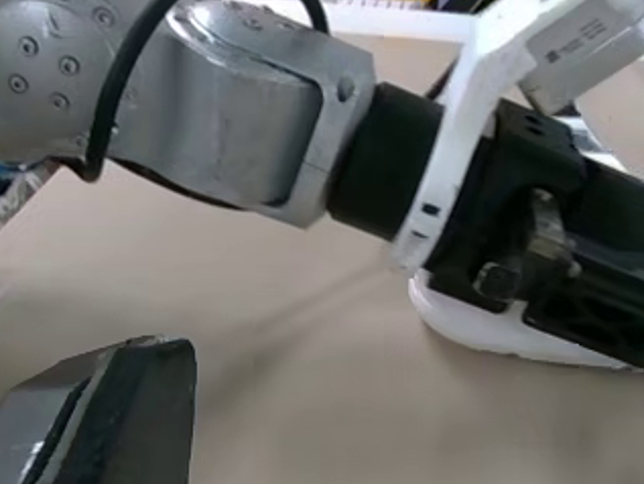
How much distance separates the camera from point (604, 23)?
a: 11.2 centimetres
b: 79.8 centimetres
c: 41.5 centimetres
d: 21.6 centimetres
Answer:
d
Compute the depth of point (285, 82) in camera coordinates.
a: 24.0 centimetres
b: 6.7 centimetres
c: 12.7 centimetres
d: 3.5 centimetres
Answer:
a
How far from the camera would you say point (80, 442) is?
a: 14.5 centimetres
b: 6.9 centimetres
c: 30.3 centimetres
Answer:
b
What is the distance between point (549, 480) and point (80, 442), measured point to point?
a: 13.5 centimetres
b: 21.4 centimetres
c: 33.9 centimetres
d: 8.6 centimetres
Answer:
b
Estimate depth: point (571, 452).
a: 26.1 centimetres
b: 3.8 centimetres
c: 7.2 centimetres
d: 13.8 centimetres
Answer:
a
Point (539, 295): more than 10 centimetres from the lens or not?
a: No
b: Yes
Answer:
b
Kindly provide the distance between point (539, 295) and point (604, 23).
a: 34.4 centimetres
b: 16.5 centimetres
c: 8.0 centimetres
Answer:
c
What distance separates point (122, 121) from the camera?
a: 75.2 centimetres
b: 131.5 centimetres
c: 43.1 centimetres
d: 24.6 centimetres
Answer:
d
